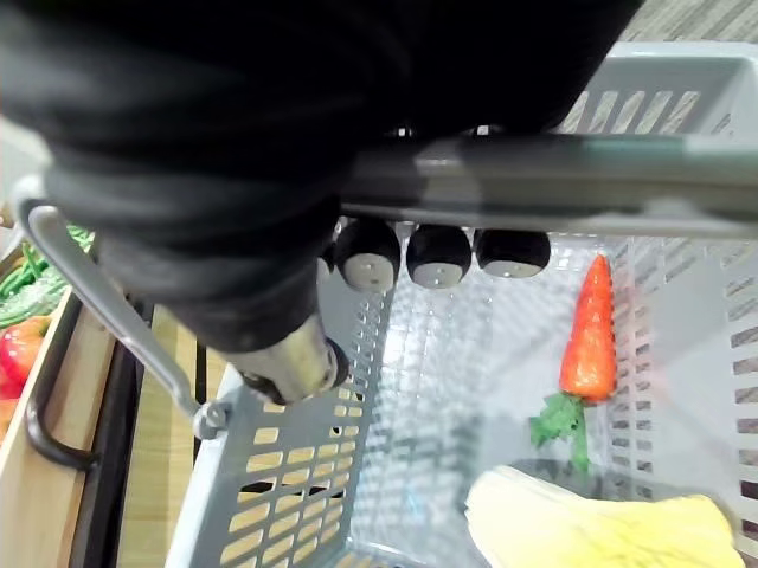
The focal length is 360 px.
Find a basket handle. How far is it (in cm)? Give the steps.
Position in the image: (569, 176)
Edge pixels: (549, 230), (552, 133)
Size in the image = sqrt((552 - 549)^2 + (230 - 133)^2) = 97 px
Physical size ≈ 2.0 cm
Distance = focal length * physical size / size in the image = 360 * 2.0 / 97 = 7.4 cm
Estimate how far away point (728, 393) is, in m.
0.184
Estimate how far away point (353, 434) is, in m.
0.317
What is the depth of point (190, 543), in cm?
16.2
